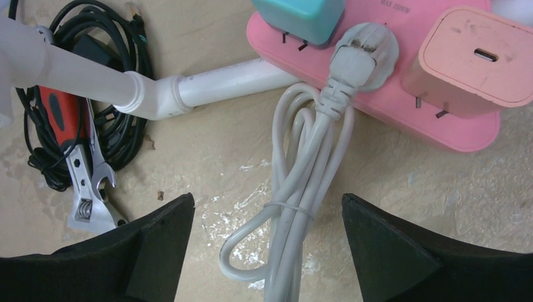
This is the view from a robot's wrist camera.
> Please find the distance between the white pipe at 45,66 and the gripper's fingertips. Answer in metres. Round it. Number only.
0.14
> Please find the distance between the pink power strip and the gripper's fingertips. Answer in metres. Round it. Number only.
0.10
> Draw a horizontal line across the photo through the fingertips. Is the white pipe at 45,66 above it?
yes
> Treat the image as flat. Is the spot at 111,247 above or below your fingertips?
below
